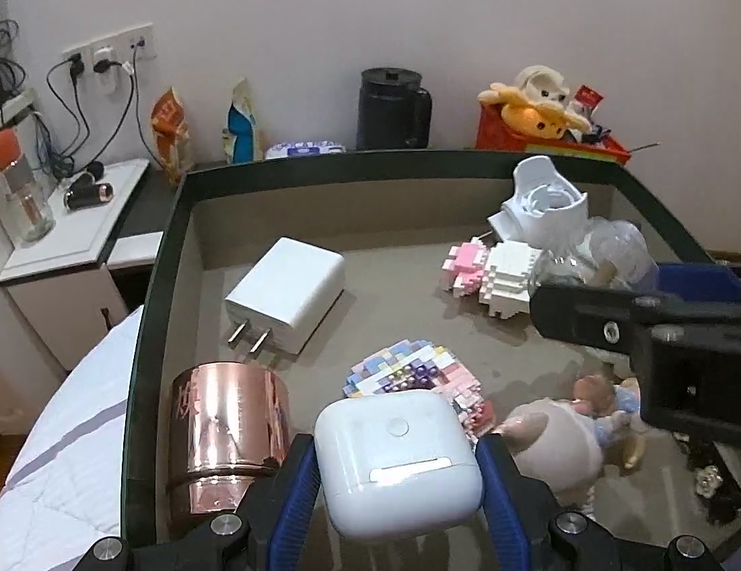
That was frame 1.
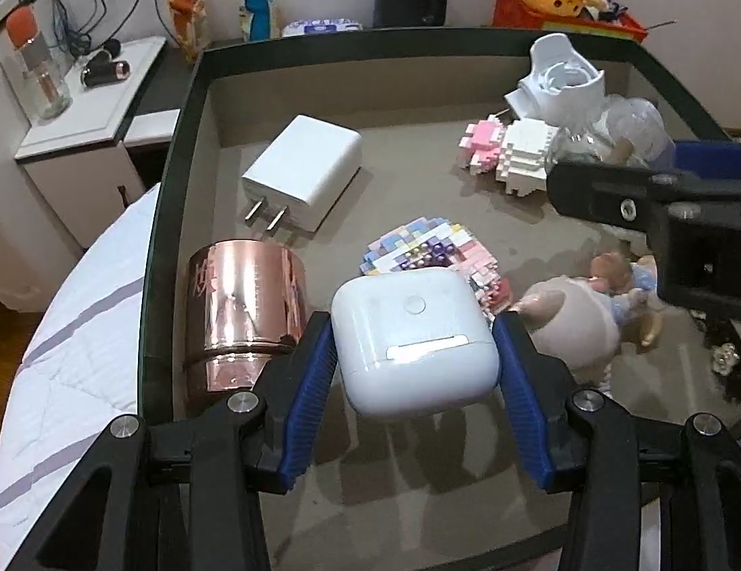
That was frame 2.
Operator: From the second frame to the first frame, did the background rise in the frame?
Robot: No.
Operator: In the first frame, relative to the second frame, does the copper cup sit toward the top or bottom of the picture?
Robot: Bottom.
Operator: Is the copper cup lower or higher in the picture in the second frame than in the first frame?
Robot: Higher.
